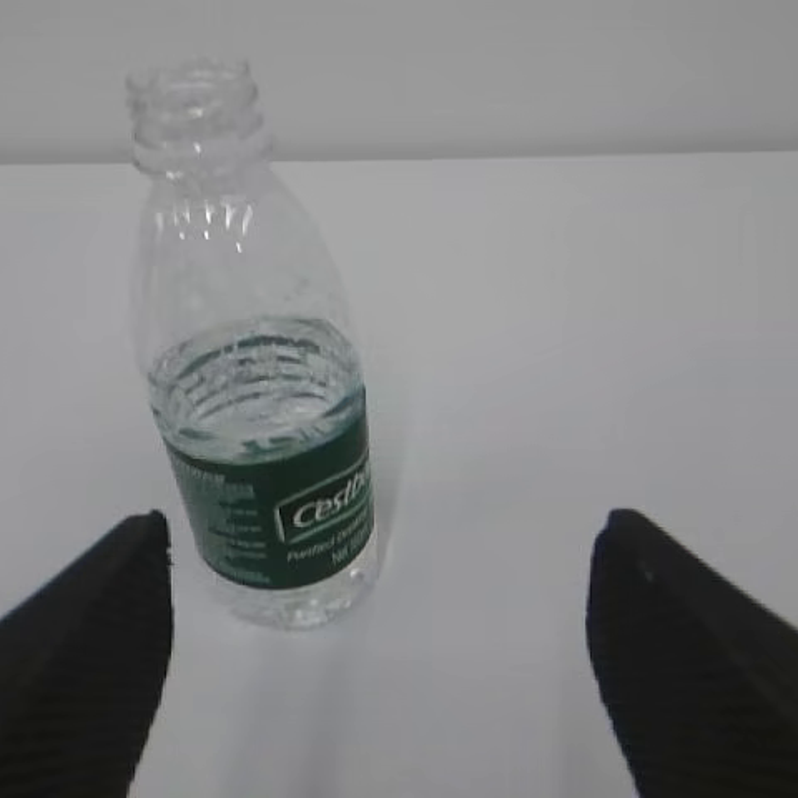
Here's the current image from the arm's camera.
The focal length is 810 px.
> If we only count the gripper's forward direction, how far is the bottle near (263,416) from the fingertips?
~3.5 inches
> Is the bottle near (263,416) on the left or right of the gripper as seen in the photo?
left
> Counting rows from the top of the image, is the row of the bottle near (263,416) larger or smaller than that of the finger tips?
smaller
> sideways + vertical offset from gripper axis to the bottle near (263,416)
1.1 inches to the left, 1.0 inches down
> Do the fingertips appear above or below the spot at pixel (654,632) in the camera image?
above
